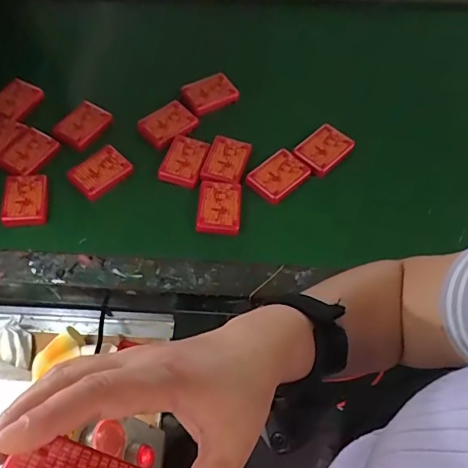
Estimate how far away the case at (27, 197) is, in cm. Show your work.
Edge pixels: (24, 175), (24, 226)
True size ≈ 6.9 cm
Size in pixels = 226 − 175 = 51 px
Focal length ≈ 460 px
Depth = focal length × true size ÷ size in pixels = 460 × 6.9 ÷ 51 = 62.2 cm
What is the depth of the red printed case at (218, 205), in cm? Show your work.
Edge pixels: (217, 181), (217, 234)
True size ≈ 6.9 cm
Size in pixels = 234 − 181 = 53 px
Depth = focal length × true size ÷ size in pixels = 460 × 6.9 ÷ 53 = 59.9 cm
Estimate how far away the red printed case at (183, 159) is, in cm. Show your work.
Edge pixels: (191, 137), (174, 184)
True size ≈ 7.0 cm
Size in pixels = √((191 − 174)² + (184 − 137)²) = 50 px
Depth = focal length × true size ÷ size in pixels = 460 × 7.0 ÷ 50 = 64.4 cm
